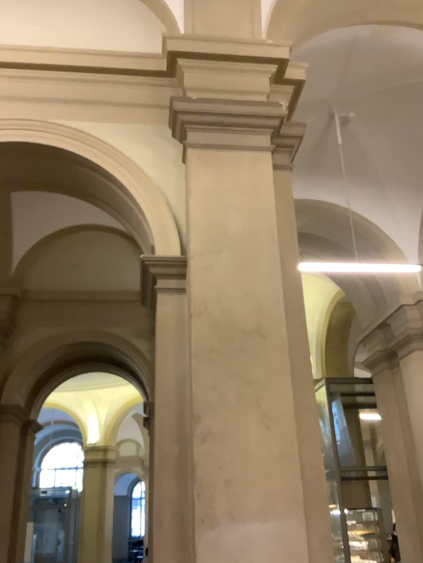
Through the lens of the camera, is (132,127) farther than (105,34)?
No

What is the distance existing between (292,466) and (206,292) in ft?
3.37

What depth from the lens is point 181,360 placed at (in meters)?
2.89

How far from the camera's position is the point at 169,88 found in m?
3.70

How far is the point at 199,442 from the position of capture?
2.71 metres

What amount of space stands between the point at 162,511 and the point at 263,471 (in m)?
0.60

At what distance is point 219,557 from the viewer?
7.93 feet

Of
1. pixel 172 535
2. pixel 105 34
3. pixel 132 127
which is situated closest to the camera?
pixel 172 535

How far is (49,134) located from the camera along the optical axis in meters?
3.49

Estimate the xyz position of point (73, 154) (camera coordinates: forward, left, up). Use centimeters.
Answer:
(348, 90, 83)

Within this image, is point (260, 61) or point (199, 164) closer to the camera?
point (199, 164)

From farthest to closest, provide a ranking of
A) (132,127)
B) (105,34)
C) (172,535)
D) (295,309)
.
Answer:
(105,34) > (132,127) > (295,309) > (172,535)

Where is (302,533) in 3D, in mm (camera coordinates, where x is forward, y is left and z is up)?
(2507, -434, -1201)

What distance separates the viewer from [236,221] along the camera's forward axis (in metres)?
3.18

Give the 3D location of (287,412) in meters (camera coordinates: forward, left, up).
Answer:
(2.78, -0.40, -0.69)

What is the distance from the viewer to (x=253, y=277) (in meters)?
3.02

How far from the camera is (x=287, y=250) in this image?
3222 mm

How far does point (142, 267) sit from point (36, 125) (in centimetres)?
124

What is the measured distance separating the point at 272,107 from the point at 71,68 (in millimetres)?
1391

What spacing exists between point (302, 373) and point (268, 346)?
1.04ft

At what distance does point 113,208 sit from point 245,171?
995mm

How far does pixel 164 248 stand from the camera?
10.6 feet
